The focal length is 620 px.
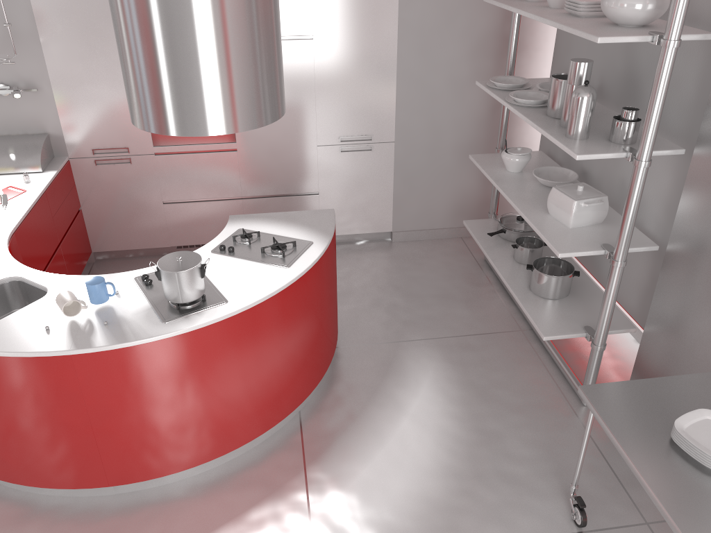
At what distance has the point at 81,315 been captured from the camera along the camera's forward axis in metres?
2.67

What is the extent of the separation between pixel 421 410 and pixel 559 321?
91cm

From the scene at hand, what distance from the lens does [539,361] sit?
3775mm

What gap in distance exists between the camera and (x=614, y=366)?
12.3 ft

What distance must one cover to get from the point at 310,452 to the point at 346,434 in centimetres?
22

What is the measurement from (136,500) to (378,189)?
293cm

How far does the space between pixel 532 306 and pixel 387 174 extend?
180cm

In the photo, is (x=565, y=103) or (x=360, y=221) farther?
(x=360, y=221)

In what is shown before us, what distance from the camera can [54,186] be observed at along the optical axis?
411cm

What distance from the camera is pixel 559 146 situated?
2.96 metres

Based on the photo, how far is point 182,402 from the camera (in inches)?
108

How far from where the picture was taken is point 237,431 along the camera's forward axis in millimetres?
2998

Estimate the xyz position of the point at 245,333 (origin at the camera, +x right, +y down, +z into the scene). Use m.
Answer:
(-0.50, 0.30, 2.79)

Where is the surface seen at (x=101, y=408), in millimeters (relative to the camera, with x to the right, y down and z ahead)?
(-1079, 604, 2619)

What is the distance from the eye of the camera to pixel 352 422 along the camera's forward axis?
10.9ft

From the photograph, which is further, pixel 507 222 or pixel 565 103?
pixel 507 222

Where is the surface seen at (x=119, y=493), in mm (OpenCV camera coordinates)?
(-1120, 1078, 2927)

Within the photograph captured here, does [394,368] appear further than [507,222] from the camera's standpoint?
No

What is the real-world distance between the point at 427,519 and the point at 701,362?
1.45 meters

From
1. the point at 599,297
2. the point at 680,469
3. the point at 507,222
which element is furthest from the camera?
the point at 507,222

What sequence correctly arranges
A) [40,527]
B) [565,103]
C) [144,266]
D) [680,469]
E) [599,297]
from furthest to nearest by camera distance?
1. [144,266]
2. [599,297]
3. [565,103]
4. [40,527]
5. [680,469]

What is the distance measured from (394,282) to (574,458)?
1906 mm

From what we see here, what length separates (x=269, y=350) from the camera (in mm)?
2948
